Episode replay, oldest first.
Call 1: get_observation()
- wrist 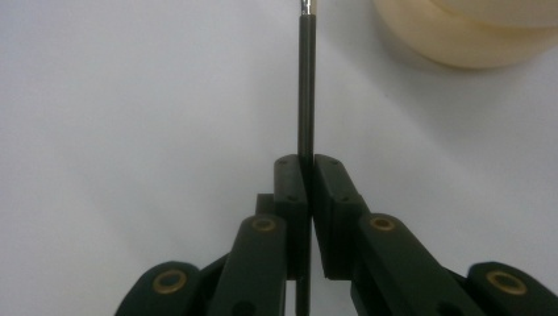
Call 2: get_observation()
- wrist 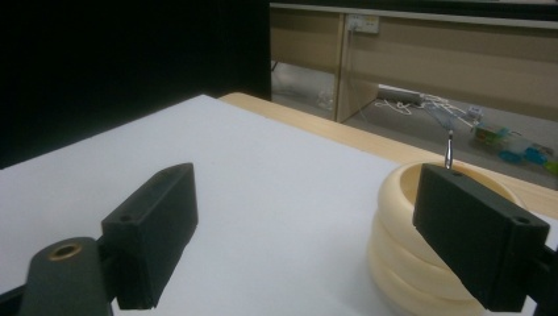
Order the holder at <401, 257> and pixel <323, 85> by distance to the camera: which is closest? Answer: The holder at <401, 257> is closer to the camera.
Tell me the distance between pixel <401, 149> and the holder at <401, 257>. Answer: Around 31.0 cm, point to point.
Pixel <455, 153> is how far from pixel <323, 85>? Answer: About 119.8 cm.
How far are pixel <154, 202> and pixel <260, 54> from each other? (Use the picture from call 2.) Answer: ~138.0 cm
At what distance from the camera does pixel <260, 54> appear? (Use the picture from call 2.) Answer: Estimated at 135.0 cm.
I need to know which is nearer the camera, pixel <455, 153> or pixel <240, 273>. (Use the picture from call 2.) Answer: Pixel <240, 273>, I think.
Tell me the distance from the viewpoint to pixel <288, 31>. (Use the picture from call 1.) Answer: Close to 15.9 cm.
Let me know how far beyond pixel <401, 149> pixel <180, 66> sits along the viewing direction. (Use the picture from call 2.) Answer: I'd say 55.7 cm.
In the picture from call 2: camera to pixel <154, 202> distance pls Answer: That's 6.3 cm.
